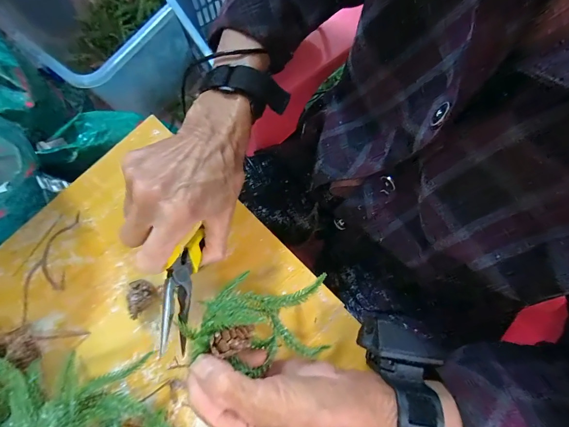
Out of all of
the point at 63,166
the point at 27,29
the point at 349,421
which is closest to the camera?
the point at 349,421

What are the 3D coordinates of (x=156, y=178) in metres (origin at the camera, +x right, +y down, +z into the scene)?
(-0.090, -0.025, 0.209)

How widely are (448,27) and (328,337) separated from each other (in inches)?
10.71

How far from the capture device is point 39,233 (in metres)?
0.313

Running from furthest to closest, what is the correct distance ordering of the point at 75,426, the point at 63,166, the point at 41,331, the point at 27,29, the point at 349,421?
the point at 27,29, the point at 63,166, the point at 41,331, the point at 75,426, the point at 349,421

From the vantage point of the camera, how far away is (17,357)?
26.9 centimetres

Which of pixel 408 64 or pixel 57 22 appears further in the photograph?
pixel 57 22

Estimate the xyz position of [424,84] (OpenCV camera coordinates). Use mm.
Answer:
(108, -99, 233)

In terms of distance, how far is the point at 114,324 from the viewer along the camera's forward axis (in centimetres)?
29.5

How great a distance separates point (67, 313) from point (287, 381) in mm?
241

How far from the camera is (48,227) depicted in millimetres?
314

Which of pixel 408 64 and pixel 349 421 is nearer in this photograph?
pixel 349 421

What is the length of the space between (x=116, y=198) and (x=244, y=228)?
145 mm

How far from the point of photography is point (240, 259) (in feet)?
1.025

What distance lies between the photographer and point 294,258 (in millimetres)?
307

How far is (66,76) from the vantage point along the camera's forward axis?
1.978 feet

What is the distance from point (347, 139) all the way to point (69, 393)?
0.339m

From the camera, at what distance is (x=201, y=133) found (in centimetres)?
23.3

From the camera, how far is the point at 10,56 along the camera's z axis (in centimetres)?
54.0

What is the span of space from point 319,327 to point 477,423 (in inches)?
5.40

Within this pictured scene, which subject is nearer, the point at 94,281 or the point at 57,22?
the point at 94,281

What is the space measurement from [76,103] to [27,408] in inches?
27.99

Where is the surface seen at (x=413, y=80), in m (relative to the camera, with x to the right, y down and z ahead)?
(0.102, -0.106, 0.240)
